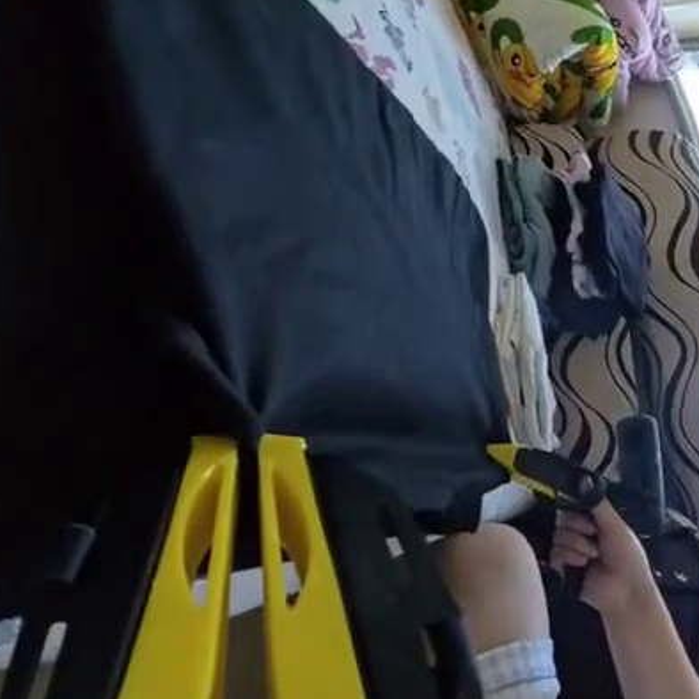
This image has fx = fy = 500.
How far is the spot at pixel x=235, y=11 from where the picture was taken, in centimeters?
Answer: 26.4 cm, roughly.
what is distance of the spot at pixel x=490, y=32 to the camera
Give it in centimeters.
Answer: Somewhere near 116.1 cm.
Quick one: depth of the spot at pixel x=495, y=582, in centimeters?
Answer: Around 55.7 cm.
What's the distance to the spot at pixel x=630, y=217 from the camera position, in centimeters?
Answer: 100.4 cm.
Does the spot at pixel x=698, y=424 appear deeper in the image than the spot at pixel x=71, y=698? Write 1 for yes and 0 for no.
Answer: 1
Please report the distance between the lens and the spot at pixel x=602, y=78. Give it in centimeters.
Answer: 121.8 cm.
